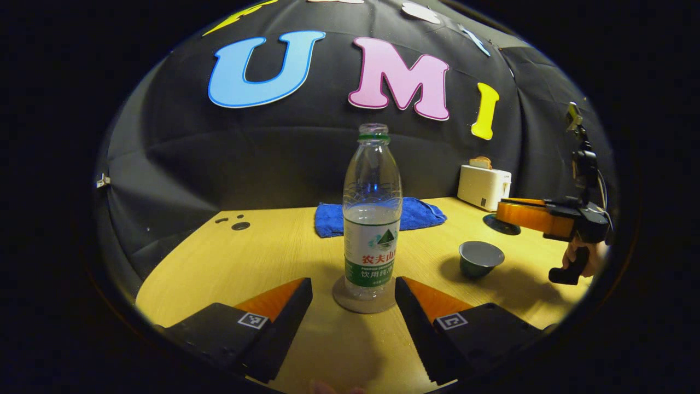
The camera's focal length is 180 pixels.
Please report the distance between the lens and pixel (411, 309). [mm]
Its depth is about 98 millimeters.

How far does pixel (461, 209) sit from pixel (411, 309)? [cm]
~55.9 centimeters

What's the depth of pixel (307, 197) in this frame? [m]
Roughly 0.521 meters.

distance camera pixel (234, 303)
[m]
Roughly 0.157 meters.

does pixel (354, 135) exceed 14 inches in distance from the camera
Yep.

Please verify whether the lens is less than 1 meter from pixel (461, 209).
Yep.

